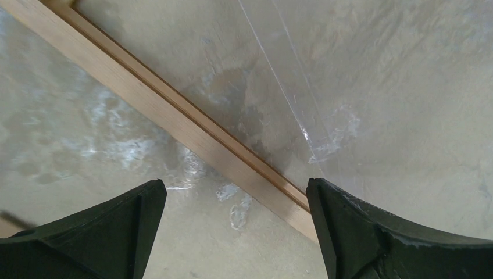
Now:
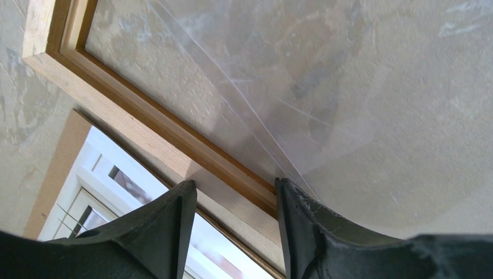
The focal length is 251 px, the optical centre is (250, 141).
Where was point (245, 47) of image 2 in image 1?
[181, 166]
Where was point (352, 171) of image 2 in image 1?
[263, 247]
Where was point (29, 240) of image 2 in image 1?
on the gripper
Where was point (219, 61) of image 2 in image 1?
[159, 175]
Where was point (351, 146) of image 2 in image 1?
[262, 231]
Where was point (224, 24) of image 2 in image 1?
[164, 149]
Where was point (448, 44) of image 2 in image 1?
[314, 168]
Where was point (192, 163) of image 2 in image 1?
moved
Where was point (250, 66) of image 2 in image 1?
[186, 179]
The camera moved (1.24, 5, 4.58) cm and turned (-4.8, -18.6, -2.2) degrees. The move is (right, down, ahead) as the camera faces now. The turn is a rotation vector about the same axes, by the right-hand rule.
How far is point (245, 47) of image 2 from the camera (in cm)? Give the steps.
In image 1: (181, 166)
Lens distortion: small
Without the rotation = (181, 166) rotated by (4.8, 18.6, 2.2) degrees = (264, 143)
Shift in y = 143 - 47 = 96 px
Pixels from centre = 143 - 141 = 2 px
Depth = (focal length * move down - pixels from centre * move ahead) / shift = (251 * 5 - 2 * 4.58) / 96 = (1255 - 9.16) / 96 = 1245.84 / 96 = 13.0 cm
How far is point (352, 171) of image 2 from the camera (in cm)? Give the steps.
In image 1: (263, 247)
Lens distortion: small
Without the rotation = (263, 247) rotated by (4.8, 18.6, 2.2) degrees = (343, 231)
Shift in y = 231 - 171 = 60 px
Pixels from centre = 231 - 141 = 90 px
Depth = (focal length * move down - pixels from centre * move ahead) / shift = (251 * 5 - 90 * 4.58) / 60 = (1255 - 412.2) / 60 = 842.8 / 60 = 14.0 cm
